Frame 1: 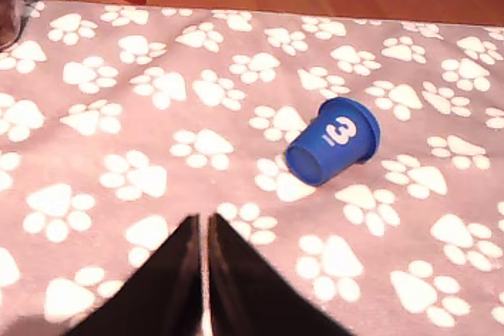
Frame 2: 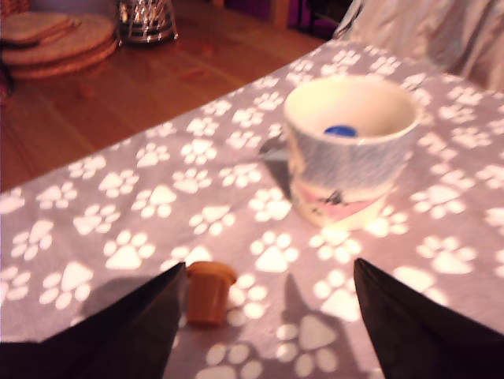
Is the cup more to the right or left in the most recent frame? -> right
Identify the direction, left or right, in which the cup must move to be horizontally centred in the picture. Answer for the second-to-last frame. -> left
